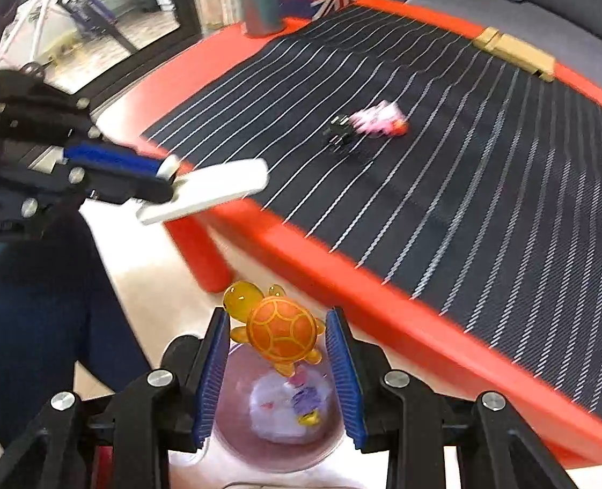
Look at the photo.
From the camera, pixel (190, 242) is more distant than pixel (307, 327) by 46.6 cm.
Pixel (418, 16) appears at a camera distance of 42.8 cm.
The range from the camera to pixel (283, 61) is 35.5 cm.
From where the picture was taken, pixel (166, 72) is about 37.9 cm away.
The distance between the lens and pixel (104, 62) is 149.0 cm.
